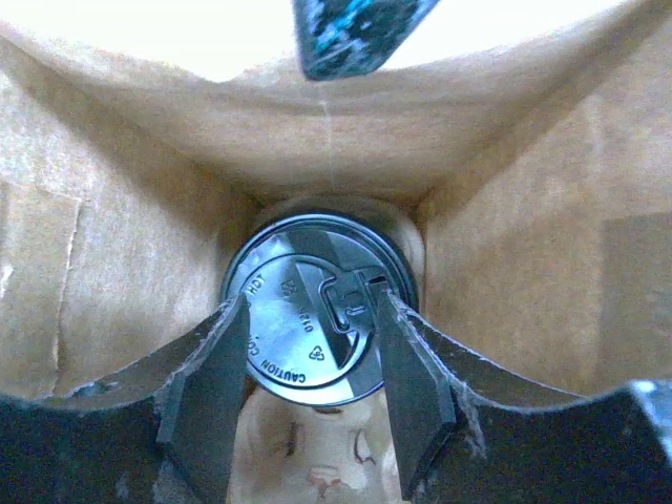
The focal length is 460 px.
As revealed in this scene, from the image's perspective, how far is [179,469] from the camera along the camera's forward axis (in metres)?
0.071

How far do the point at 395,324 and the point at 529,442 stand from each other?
0.219ft

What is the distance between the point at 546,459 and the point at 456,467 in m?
0.022

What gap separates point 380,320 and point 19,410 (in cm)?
11.3

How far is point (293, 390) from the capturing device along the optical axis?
18.2 cm

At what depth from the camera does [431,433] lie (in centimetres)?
8.0

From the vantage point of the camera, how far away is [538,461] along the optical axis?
4.9cm

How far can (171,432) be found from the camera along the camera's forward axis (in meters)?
0.067

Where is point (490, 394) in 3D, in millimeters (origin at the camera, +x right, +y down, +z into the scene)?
(24, 22, 72)

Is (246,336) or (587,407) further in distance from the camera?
(246,336)

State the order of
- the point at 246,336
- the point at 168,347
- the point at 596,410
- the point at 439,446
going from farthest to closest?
the point at 246,336, the point at 168,347, the point at 439,446, the point at 596,410

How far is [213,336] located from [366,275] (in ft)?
0.297

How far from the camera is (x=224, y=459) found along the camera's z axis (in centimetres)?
10.5

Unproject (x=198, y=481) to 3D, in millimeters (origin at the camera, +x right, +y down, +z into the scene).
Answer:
(-25, 43, 83)

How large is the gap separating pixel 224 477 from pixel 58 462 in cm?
7.0

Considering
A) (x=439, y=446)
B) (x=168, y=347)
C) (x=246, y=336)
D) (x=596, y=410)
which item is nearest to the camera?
(x=596, y=410)

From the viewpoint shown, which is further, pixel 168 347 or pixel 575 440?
pixel 168 347

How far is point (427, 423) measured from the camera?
0.082 metres

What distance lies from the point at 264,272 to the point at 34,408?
14.5cm

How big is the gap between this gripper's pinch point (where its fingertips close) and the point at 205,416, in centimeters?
6.6

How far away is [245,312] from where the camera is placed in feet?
0.435

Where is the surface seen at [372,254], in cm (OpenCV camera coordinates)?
(1.4, 0.1, 18.3)

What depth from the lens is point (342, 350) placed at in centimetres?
18.2

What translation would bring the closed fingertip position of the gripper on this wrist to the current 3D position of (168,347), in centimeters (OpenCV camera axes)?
(-2.9, 0.4, -5.1)

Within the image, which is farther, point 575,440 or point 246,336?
point 246,336

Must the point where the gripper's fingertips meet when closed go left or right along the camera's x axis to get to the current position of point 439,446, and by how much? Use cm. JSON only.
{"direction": "right", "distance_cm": 2.5}
